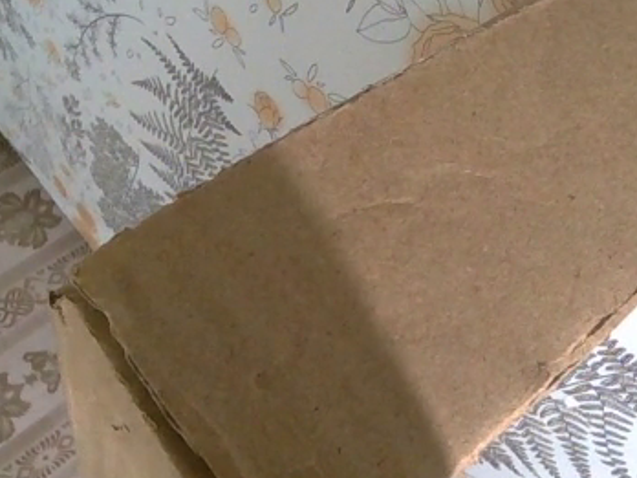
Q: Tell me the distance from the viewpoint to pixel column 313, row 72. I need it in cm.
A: Maybe 28.9 centimetres.
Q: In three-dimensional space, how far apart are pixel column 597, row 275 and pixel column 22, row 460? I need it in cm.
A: About 68.0 centimetres apart.
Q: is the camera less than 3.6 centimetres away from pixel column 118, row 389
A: no
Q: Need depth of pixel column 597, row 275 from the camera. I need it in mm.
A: Estimated at 110 millimetres.
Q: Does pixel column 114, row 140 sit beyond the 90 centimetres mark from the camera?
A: no
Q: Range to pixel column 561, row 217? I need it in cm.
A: The depth is 11.1 centimetres.
